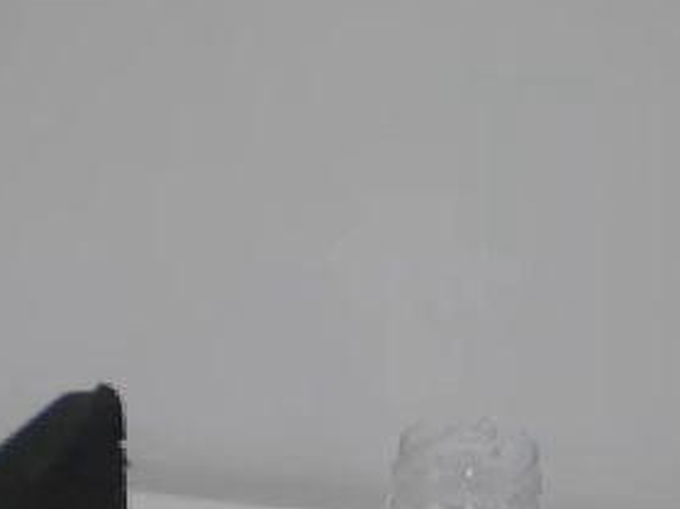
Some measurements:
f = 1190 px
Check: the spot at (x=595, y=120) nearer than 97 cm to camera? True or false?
true
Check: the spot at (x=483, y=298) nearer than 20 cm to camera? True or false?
false
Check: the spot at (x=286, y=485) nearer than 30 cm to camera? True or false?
false
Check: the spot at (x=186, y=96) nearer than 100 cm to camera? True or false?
true
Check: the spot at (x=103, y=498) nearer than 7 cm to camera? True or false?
false
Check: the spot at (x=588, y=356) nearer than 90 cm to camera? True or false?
true
